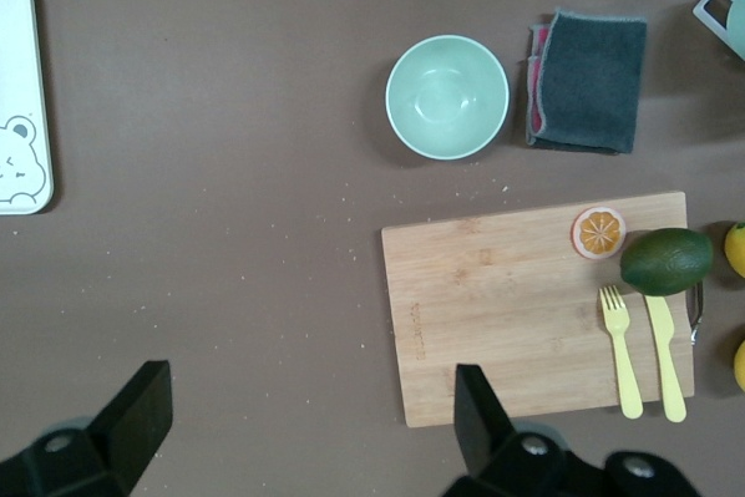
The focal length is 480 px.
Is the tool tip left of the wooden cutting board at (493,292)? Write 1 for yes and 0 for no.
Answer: 1
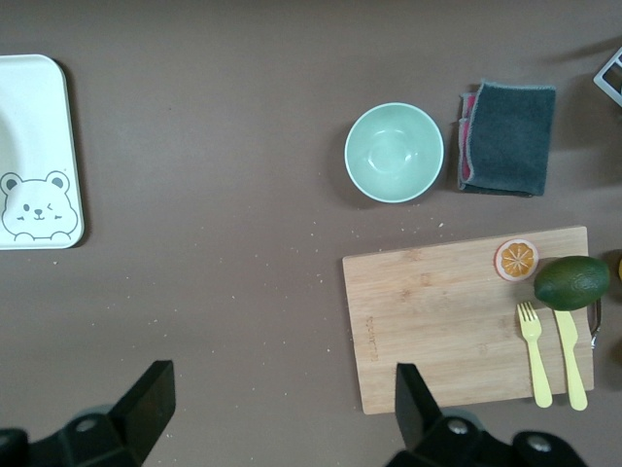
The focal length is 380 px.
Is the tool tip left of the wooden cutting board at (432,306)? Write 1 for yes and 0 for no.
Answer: 1
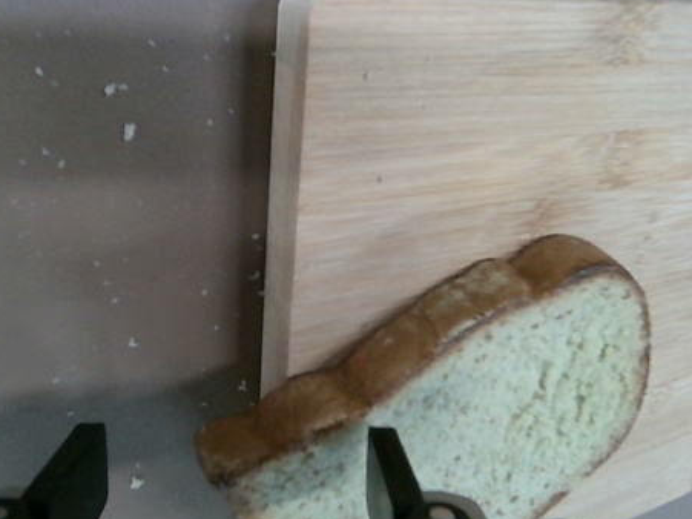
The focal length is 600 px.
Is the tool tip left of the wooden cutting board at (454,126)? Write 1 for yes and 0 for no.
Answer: 1
